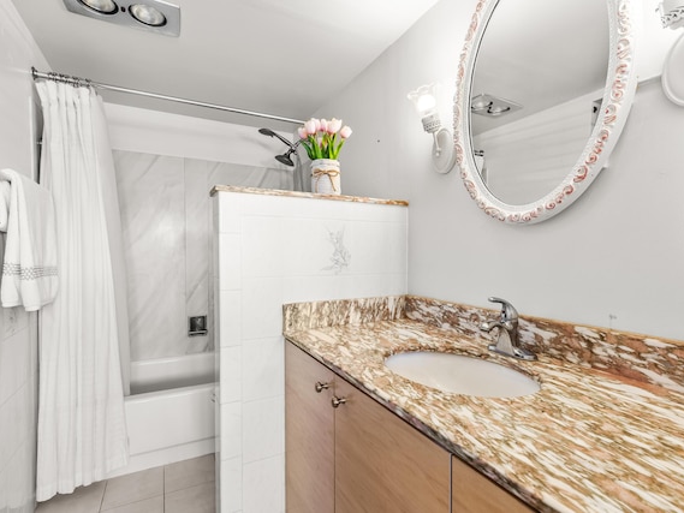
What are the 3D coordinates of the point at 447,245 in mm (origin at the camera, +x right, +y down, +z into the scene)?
(436, -45, 1331)

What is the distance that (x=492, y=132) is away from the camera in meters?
1.13

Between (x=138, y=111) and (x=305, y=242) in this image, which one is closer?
(x=305, y=242)

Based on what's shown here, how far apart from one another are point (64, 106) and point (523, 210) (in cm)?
210

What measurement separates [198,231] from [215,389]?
5.28ft

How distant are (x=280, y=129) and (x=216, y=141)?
535mm

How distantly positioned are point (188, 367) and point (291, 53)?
7.35 ft

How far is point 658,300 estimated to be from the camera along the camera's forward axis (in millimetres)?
768

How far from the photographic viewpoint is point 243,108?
2355 mm

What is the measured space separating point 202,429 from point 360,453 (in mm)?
1453

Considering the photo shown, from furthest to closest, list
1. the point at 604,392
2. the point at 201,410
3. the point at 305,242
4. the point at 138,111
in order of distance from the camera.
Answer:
the point at 138,111, the point at 201,410, the point at 305,242, the point at 604,392

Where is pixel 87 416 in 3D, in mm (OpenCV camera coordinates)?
(-1244, 778, 1506)

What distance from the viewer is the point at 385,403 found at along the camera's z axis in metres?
0.70

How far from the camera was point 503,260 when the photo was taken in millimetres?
1116

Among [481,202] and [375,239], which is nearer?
[481,202]

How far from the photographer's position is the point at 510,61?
3.51ft

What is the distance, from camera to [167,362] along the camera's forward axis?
231cm

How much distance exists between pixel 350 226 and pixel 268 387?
0.74 metres

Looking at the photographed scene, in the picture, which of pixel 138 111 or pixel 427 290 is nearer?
pixel 427 290

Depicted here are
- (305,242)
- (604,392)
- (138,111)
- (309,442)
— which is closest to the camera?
(604,392)

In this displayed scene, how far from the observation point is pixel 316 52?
168 centimetres

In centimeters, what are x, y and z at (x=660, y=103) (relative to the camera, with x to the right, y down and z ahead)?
(74, -35, 76)

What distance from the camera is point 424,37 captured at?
1.43 metres
